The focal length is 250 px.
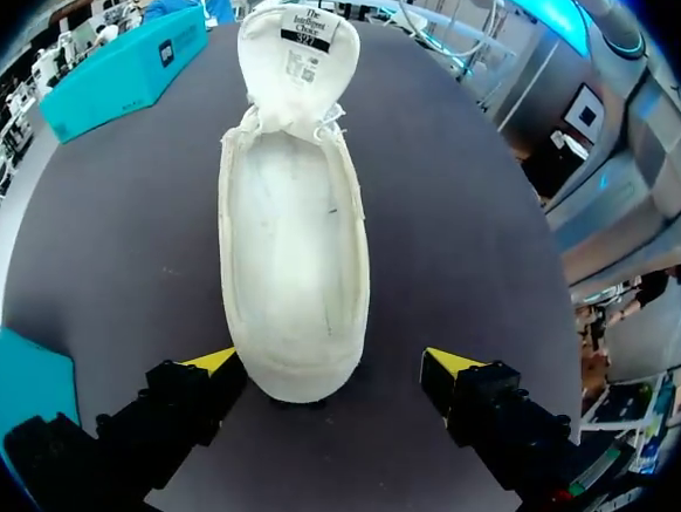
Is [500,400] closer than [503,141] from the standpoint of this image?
Yes

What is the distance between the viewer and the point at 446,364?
0.081 m

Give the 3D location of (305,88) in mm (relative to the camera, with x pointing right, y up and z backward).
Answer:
(-21, 107, -131)

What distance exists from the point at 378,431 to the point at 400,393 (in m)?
0.038

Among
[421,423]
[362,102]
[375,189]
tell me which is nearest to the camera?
[421,423]

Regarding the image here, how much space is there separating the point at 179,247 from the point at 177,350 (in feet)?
0.309

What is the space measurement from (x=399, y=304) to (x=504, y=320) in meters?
0.128

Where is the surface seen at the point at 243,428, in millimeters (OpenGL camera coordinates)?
(-74, -133, -147)

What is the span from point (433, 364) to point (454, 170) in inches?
10.98

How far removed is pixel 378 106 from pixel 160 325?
0.392 meters

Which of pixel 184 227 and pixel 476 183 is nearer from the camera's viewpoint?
pixel 184 227

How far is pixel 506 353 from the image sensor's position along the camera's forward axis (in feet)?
0.660

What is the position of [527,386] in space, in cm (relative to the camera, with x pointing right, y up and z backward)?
(20.9, -14.4, -18.8)

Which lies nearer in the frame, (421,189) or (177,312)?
(177,312)

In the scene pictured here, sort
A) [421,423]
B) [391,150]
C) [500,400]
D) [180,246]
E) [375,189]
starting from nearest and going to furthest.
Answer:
1. [500,400]
2. [421,423]
3. [180,246]
4. [375,189]
5. [391,150]

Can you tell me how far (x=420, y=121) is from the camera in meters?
0.327

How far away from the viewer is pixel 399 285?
0.214 m

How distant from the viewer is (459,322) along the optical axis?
208 mm

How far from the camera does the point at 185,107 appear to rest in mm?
281

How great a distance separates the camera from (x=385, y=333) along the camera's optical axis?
19.5cm

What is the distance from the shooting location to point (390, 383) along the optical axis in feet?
0.587

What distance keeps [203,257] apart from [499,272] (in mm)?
304

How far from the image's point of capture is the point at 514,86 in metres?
1.136
